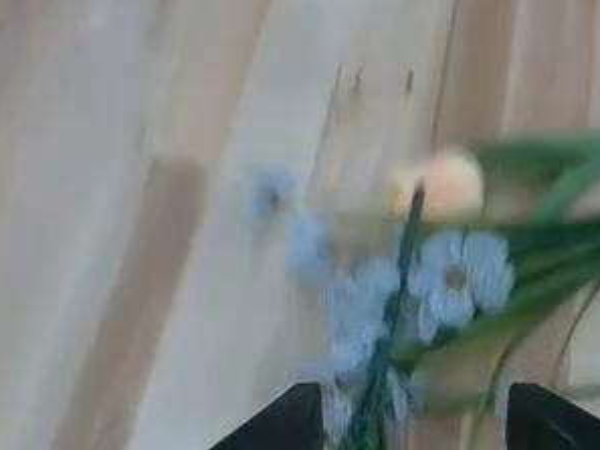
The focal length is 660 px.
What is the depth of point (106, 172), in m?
0.308
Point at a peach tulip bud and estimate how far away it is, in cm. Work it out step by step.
Position in the image: (451, 176)
Edges: (390, 189), (481, 181)
Apparent span = √((481 − 390)² + (189 − 181)²) = 91 px
Actual span ≈ 4.1 cm
Depth = focal length × actual span ÷ apparent span = 660 × 4.1 ÷ 91 = 29.7 cm
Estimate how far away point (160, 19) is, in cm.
34.3
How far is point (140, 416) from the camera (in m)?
0.269
